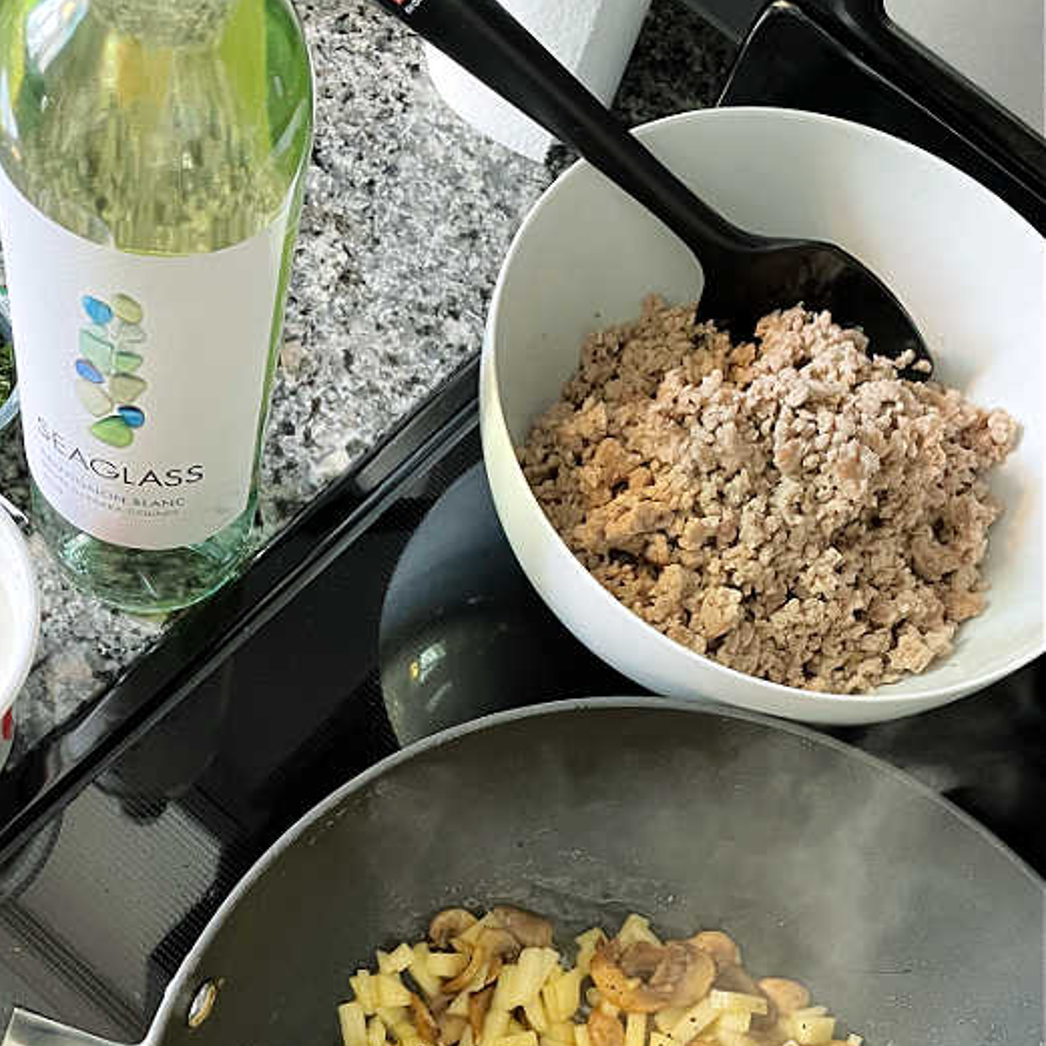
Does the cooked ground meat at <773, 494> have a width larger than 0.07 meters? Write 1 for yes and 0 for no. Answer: 1
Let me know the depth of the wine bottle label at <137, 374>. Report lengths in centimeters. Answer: 64.0 centimeters
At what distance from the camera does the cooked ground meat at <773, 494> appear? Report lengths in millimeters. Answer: 704 millimeters
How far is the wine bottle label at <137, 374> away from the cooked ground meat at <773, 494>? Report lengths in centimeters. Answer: 19.3 centimeters
